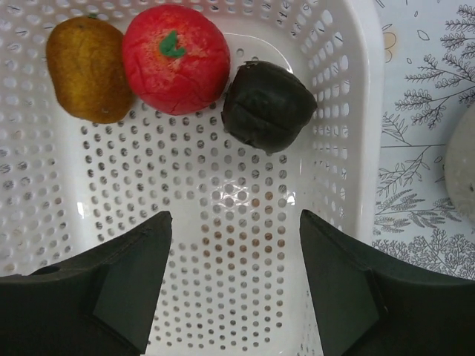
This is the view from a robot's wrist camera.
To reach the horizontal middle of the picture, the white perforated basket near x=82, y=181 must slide right.
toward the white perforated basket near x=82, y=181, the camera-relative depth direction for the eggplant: farther
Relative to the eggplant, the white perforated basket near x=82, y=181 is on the left in the image.
